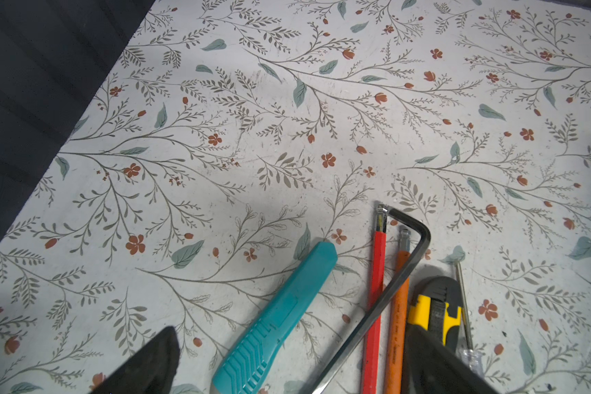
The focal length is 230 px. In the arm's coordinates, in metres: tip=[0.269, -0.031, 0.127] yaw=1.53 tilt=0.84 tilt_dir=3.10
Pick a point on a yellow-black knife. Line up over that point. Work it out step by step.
Yellow-black knife: at (433, 307)
Where the gripper would land: (288, 322)
Offset right in the image ≈ 0.121 m
Offset up in the image ≈ 0.010 m
Image right, in the arm's axes = (cos(yaw), sin(yaw)) = (cos(1.53), sin(1.53)) = (0.041, 0.999)
Image up, in the arm's axes = (-sin(yaw), cos(yaw)) = (-0.999, 0.041)
Move = offset right × image right + offset up × image up = 0.121 × (0.041, 0.999) + 0.010 × (-0.999, 0.041) = (-0.005, 0.121) m
Target = tip + move = (0.269, -0.031) + (-0.005, 0.121) = (0.264, 0.090) m
Distance to move = √((-0.005)² + 0.121²) = 0.121 m
Lined up to begin with (within 0.02 m)? 0.121 ≥ 0.02, so no
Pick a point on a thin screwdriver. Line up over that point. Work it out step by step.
Thin screwdriver: at (464, 305)
Where the gripper would land: (288, 322)
Offset right in the image ≈ 0.158 m
Offset up in the image ≈ 0.012 m
Image right, in the arm's axes = (cos(yaw), sin(yaw)) = (cos(1.53), sin(1.53)) = (0.041, 0.999)
Image up, in the arm's axes = (-sin(yaw), cos(yaw)) = (-0.999, 0.041)
Move = offset right × image right + offset up × image up = 0.158 × (0.041, 0.999) + 0.012 × (-0.999, 0.041) = (-0.006, 0.158) m
Target = tip + move = (0.269, -0.031) + (-0.006, 0.158) = (0.263, 0.127) m
Distance to move = √((-0.006)² + 0.158²) = 0.158 m
Lined up to begin with (within 0.02 m)? 0.158 ≥ 0.02, so no
